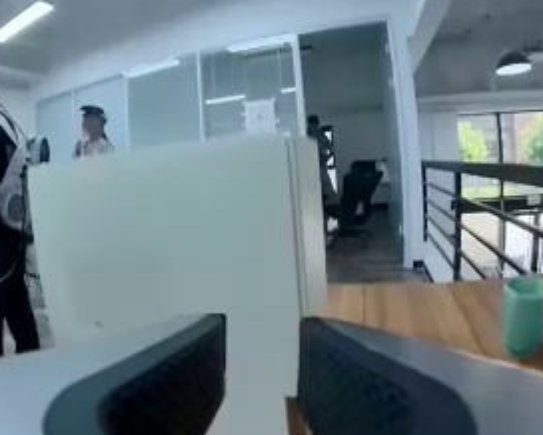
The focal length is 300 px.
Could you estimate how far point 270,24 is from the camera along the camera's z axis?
258.7 cm

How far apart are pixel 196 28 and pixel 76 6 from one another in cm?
201.1

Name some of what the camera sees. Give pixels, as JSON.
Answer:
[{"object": "slab", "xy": [176, 244]}]

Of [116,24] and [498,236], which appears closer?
[116,24]

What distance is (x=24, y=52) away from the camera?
11.030 ft

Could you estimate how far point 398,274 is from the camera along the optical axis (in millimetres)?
2625

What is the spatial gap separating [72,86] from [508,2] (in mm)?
6434

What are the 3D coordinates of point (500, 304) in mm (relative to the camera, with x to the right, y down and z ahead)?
(434, 179, 500)

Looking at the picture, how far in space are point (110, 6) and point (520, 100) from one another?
6.513 m

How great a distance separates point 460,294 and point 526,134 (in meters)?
5.848

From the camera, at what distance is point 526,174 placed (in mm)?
932

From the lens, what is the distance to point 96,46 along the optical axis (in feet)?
10.665

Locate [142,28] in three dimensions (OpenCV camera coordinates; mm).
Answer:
(-1565, -2237, 3000)

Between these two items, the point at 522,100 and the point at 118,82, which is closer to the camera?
the point at 118,82

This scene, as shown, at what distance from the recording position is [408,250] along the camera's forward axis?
8.777 feet

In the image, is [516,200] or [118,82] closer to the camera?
[118,82]

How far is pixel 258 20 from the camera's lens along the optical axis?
2.610m

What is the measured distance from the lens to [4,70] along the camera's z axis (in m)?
3.156
